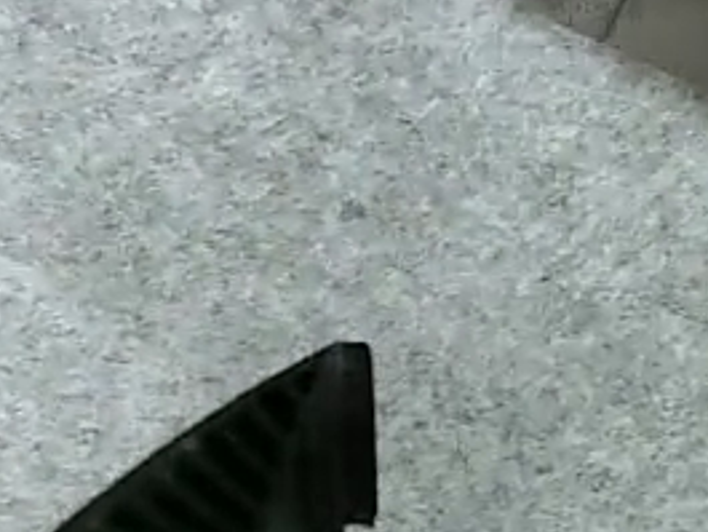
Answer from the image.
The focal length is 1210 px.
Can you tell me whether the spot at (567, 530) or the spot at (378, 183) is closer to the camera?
The spot at (378, 183).
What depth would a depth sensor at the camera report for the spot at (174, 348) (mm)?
229 mm.
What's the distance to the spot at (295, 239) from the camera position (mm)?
213 mm.
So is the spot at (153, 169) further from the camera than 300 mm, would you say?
Nope.
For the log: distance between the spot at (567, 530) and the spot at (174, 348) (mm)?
87 mm.
